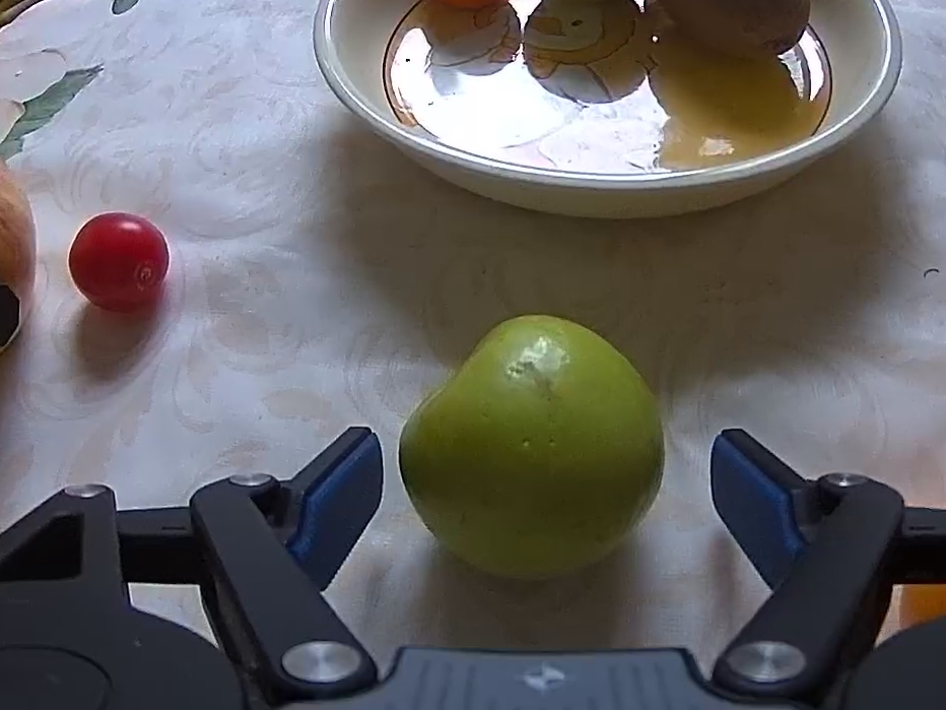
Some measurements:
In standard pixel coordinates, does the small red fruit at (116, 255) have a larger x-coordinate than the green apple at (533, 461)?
no
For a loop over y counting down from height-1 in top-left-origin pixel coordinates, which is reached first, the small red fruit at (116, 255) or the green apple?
the green apple
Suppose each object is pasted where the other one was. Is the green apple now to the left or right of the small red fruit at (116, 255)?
left
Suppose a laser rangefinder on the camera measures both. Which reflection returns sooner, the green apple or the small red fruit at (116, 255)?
the green apple
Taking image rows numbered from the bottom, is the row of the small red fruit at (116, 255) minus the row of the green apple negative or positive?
positive
